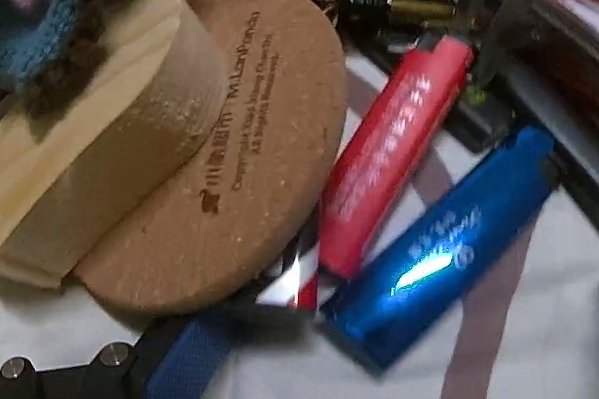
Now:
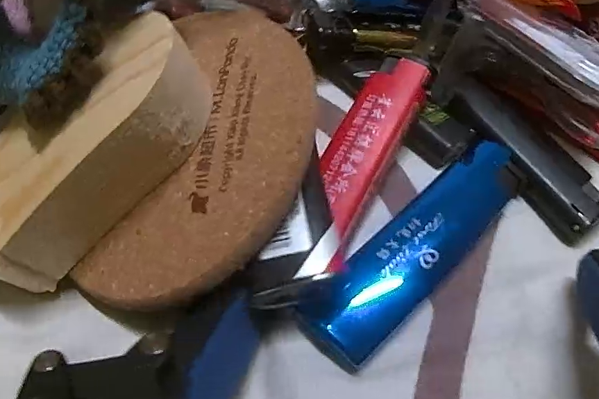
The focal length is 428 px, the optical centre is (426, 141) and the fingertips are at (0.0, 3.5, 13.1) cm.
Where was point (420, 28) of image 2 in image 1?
[459, 0]
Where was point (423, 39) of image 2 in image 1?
[462, 12]
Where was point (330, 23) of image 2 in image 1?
out of view
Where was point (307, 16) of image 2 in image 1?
out of view
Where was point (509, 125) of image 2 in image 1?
[553, 110]
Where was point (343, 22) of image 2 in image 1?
out of view
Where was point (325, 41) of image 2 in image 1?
[357, 12]
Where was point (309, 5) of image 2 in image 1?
out of view
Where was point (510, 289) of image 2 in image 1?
[546, 289]
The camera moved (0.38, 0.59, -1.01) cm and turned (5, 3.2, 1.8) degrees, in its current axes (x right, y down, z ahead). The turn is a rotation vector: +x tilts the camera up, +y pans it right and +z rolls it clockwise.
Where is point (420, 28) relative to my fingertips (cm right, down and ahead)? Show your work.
Match in image 1: (459, 0)
Lens distortion: too large to triangulate
Depth by eye ≈ 15.4 cm
Right of the camera = (x − centre x) × depth / focal length = (420 − 426) × 15.4 / 428 = -0.2 cm
Down from the camera = (y − centre y) × depth / focal length = (28 − 141) × 15.4 / 428 = -4.1 cm
From the fingertips = (right, down, depth) − fingertips = (-0.2, -4.1, 15.4) − (0.0, 3.5, 13.1) = (-0.2, -7.6, 2.3) cm
Would the fingertips close on that exact spot? no
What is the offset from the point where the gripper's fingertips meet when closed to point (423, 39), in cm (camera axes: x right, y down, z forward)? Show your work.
Match in image 1: (462, 12)
Lens distortion: too large to triangulate
Depth by eye ≈ 15.1 cm
Right of the camera = (x − centre x) × depth / focal length = (423 − 426) × 15.1 / 428 = -0.1 cm
Down from the camera = (y − centre y) × depth / focal length = (39 − 141) × 15.1 / 428 = -3.6 cm
From the fingertips = (right, down, depth) − fingertips = (-0.1, -3.6, 15.1) − (0.0, 3.5, 13.1) = (-0.1, -7.1, 2.0) cm
Would the fingertips close on that exact spot? no
